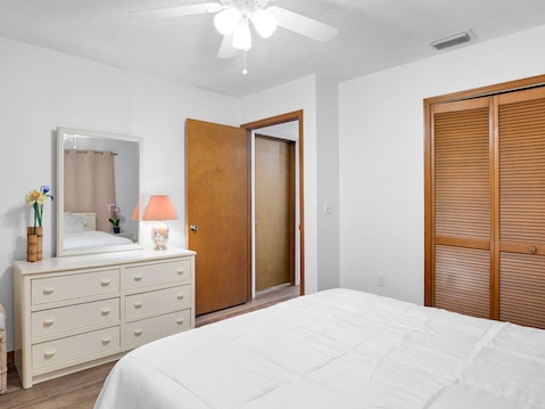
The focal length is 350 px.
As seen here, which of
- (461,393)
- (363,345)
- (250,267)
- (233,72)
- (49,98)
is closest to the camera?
(461,393)

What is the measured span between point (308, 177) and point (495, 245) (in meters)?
1.60

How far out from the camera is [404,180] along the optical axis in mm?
3333

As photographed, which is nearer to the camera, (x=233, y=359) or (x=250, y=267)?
(x=233, y=359)

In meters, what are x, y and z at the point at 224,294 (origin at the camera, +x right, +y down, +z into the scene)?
(-0.55, 1.00, 3.89)

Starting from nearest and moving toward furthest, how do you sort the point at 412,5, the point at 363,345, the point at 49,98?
the point at 363,345 → the point at 412,5 → the point at 49,98

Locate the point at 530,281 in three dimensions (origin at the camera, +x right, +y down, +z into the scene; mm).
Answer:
(1844, 553, 2745)

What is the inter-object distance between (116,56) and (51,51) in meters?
0.51

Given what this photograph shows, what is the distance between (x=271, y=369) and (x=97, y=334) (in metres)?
1.81

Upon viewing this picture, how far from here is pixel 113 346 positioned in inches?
102

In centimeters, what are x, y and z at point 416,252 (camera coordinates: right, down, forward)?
(127, 42, 328)

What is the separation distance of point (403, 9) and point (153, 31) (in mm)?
1709

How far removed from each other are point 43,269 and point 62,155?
38.6 inches

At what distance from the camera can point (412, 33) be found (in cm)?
268

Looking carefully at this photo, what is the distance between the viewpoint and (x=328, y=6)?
2.22 m

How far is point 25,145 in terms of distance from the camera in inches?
101

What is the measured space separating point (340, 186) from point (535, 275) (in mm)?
1714

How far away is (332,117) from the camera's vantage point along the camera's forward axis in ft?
12.1

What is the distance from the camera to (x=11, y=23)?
2.22 m

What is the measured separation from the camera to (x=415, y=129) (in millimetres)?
3257

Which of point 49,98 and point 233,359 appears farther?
point 49,98

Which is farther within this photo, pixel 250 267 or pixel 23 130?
pixel 250 267

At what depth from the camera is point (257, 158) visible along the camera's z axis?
15.4 ft
